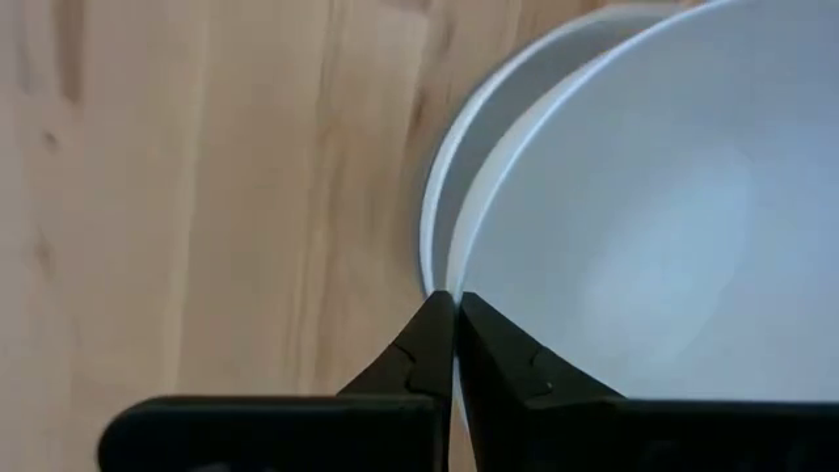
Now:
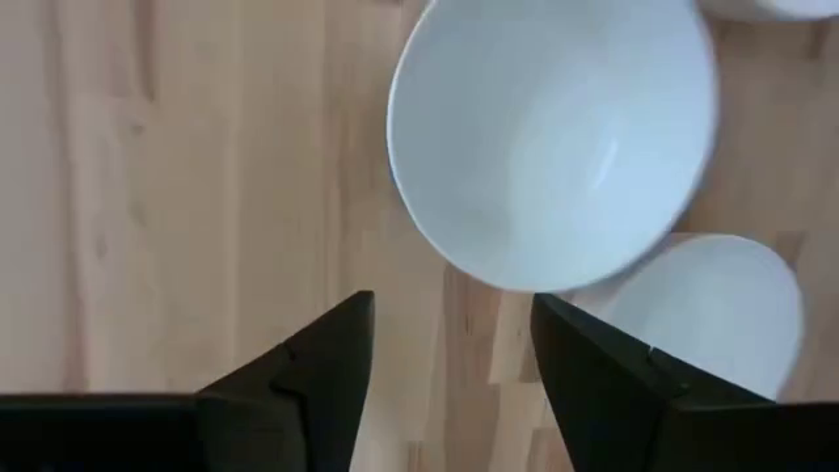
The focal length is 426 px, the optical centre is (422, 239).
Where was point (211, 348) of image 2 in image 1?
hidden
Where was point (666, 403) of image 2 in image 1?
on the gripper
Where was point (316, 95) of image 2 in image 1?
[308, 110]
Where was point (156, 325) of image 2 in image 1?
[61, 402]
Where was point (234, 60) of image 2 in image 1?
[198, 54]
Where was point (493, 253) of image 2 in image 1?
hidden
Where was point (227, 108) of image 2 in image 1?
[184, 117]
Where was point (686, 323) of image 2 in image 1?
hidden
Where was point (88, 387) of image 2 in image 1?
out of view
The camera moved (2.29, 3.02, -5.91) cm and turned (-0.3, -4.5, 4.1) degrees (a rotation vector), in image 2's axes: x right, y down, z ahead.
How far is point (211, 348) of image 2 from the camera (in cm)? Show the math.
In image 1: hidden, so can't triangulate
Depth by eye ≈ 27.2 cm
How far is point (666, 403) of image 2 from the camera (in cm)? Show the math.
In image 1: it moves with the camera, so can't triangulate
Depth by eye ≈ 5.8 cm
